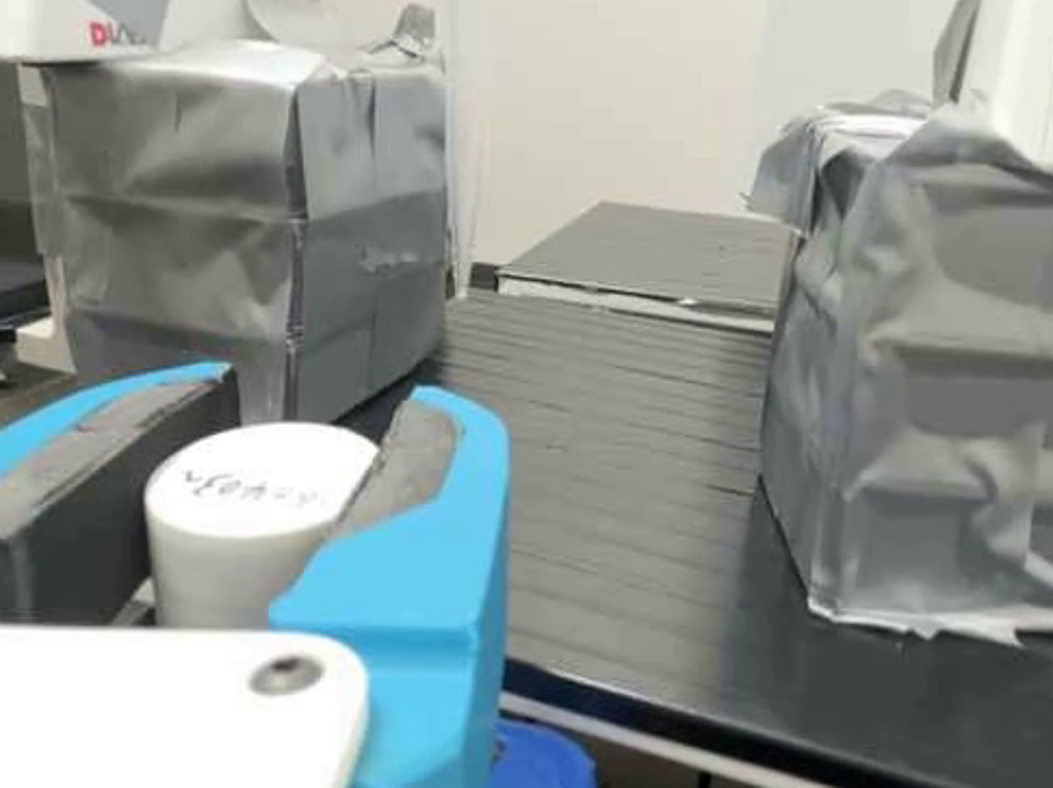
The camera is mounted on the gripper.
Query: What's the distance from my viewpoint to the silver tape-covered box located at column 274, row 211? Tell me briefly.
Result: 272 millimeters.
